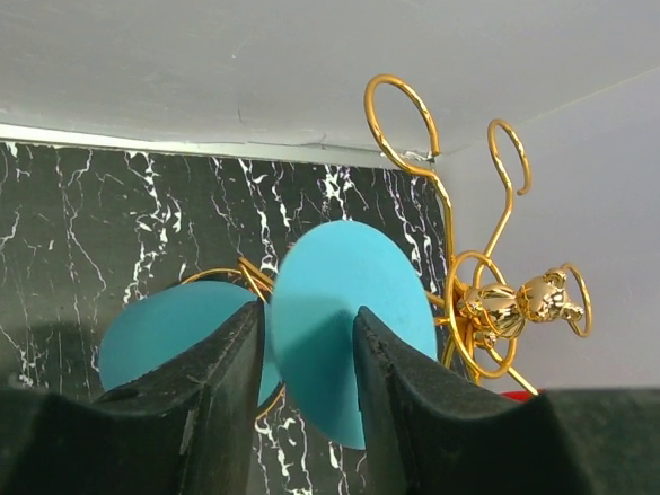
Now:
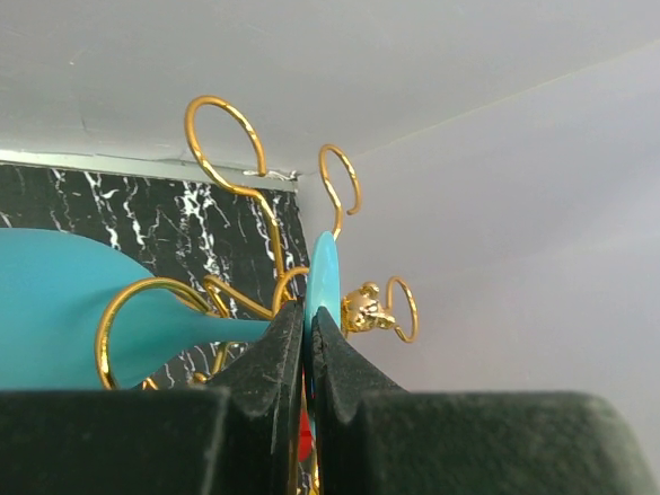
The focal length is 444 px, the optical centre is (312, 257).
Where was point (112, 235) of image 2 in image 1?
[262, 217]
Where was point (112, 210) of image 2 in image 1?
[262, 194]
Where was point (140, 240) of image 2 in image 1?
[286, 223]
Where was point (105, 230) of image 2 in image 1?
[256, 213]
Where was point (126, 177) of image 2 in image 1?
[274, 162]
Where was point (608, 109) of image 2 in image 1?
out of view
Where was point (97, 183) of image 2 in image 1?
[249, 169]
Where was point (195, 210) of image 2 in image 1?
[336, 193]
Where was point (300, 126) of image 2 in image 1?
[444, 103]
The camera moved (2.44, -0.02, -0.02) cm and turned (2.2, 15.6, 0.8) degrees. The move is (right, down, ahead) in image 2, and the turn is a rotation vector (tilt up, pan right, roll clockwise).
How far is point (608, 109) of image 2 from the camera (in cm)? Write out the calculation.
Same point in image 1: out of view, so can't triangulate
Depth ≈ 59.3 cm
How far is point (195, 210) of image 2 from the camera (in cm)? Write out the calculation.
Same point in image 1: (336, 193)
Lens distortion: small
Corrected for the turn = (336, 193) rotated by (-2.2, -15.6, -0.8) degrees = (213, 210)
Shift in x = 213 − 195 = 18 px
Pixels from centre = 213 − 312 = -99 px
Depth = (focal length × move right − pixels from centre × move ahead) / shift = (444 × 2.44 − (-99) × (-0.02)) / 18 = (1083.36 − 1.98) / 18 = 1081.38 / 18 = 60.1 cm
